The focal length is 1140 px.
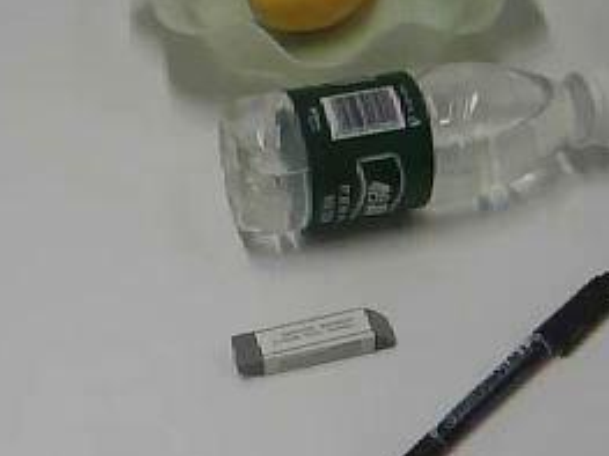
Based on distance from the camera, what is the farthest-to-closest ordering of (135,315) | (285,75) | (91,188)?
(285,75)
(91,188)
(135,315)

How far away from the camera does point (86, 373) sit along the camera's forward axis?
0.438 m

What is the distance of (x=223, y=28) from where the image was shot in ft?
1.766

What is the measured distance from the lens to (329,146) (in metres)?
0.462

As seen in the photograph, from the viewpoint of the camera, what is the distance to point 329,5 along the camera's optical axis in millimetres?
574

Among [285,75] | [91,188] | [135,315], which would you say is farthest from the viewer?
[285,75]

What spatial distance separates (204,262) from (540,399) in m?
0.148

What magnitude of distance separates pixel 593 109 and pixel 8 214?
25.8cm

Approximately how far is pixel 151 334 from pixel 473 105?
0.542 feet

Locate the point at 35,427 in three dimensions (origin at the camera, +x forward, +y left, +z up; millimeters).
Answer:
(420, 101, -75)

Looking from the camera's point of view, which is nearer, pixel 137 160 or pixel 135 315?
pixel 135 315

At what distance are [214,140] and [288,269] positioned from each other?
0.091 metres

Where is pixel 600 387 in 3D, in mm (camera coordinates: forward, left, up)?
(442, -112, -61)

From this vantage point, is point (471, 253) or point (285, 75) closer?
point (471, 253)

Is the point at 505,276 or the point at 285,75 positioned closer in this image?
the point at 505,276

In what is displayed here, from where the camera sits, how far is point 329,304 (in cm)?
46.9

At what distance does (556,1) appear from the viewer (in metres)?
0.623

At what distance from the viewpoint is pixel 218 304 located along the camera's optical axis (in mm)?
467

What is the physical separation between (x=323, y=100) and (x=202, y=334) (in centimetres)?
10.7

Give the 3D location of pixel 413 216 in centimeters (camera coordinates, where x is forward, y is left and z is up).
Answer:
(50.5, -4.7, 0.5)

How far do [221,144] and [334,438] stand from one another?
0.151m

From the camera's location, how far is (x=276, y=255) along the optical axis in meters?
0.487

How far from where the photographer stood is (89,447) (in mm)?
414
